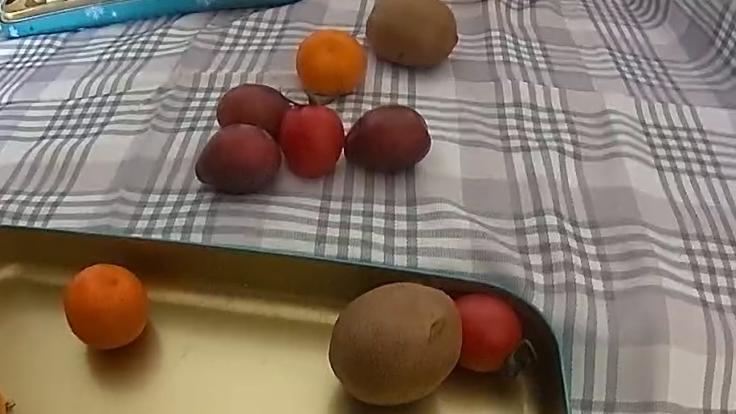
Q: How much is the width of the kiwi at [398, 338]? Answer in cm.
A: 5.2
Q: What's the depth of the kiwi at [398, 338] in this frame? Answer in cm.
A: 22.7
